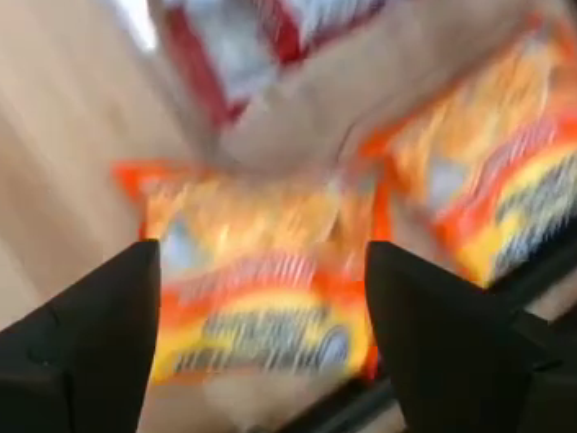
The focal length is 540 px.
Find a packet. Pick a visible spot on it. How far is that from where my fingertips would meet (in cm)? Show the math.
Where the fingertips would meet: pixel (267, 264), depth ≈ 10.9 cm
Packet: pixel (263, 237), depth ≈ 22.8 cm
Forward = object depth - fingertip depth = 22.8 - 10.9 = 11.9 cm
Right of the fingertips ≈ 1.0 cm
Down from the fingertips ≈ 0.9 cm
Total distance = sqrt(forward^2 + right^2 + down^2) = sqrt(11.9^2 + 1.0^2 + 0.9^2) = 12.0 cm
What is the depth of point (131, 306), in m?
0.082
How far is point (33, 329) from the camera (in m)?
0.068
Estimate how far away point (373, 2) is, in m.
0.190
